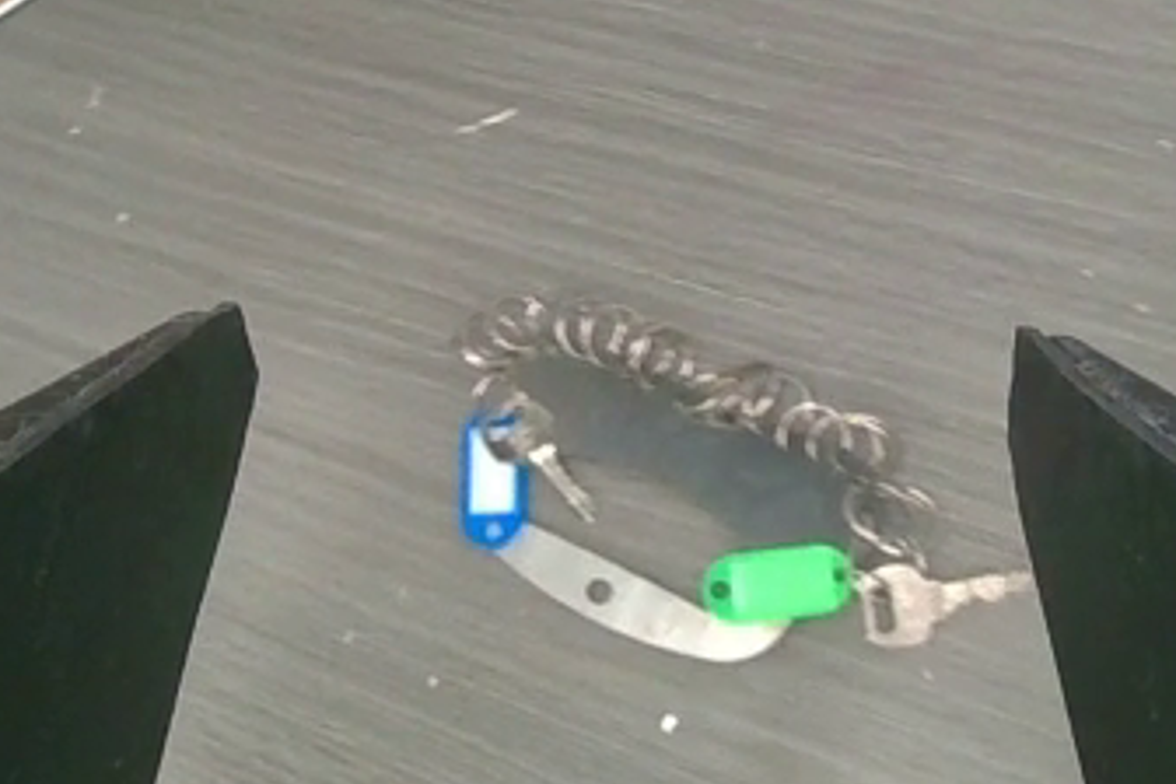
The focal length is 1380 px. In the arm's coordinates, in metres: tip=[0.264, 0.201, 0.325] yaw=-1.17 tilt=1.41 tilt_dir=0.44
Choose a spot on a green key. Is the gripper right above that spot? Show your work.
Green key: pixel (792, 582)
Where the gripper would land: (881, 766)
Error right in the picture ~ -0.023 m
Error up in the picture ~ 0.054 m
Picture right, in the arm's axes = (cos(yaw), sin(yaw)) = (cos(-1.17), sin(-1.17)) = (0.390, -0.921)
Picture up, in the arm's axes = (-sin(yaw), cos(yaw)) = (0.921, 0.390)
Move = error right * picture right + error up * picture up = -0.023 * (0.390, -0.921) + 0.054 * (0.921, 0.390) = (0.041, 0.042) m
New position = tip + move = (0.264, 0.201) + (0.041, 0.042) = (0.305, 0.243) m
Distance to move = sqrt(0.041**2 + 0.042**2) = 0.059 m
Lined up (within 0.02 m)? 0.059 >= 0.02, so no
